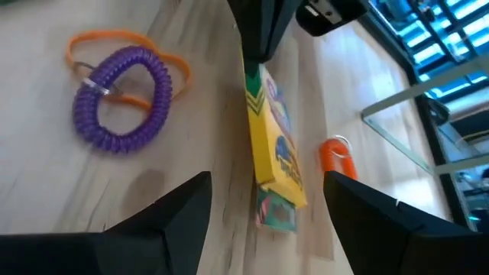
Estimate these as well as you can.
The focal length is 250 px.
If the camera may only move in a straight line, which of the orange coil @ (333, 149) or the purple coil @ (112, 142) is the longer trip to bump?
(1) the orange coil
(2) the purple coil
(1) the orange coil
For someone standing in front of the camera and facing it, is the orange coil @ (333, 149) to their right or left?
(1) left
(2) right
(1) left
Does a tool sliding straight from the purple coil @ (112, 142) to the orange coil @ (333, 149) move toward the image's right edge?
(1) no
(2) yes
(2) yes
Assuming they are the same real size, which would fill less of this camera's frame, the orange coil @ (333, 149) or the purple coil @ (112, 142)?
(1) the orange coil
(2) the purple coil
(1) the orange coil
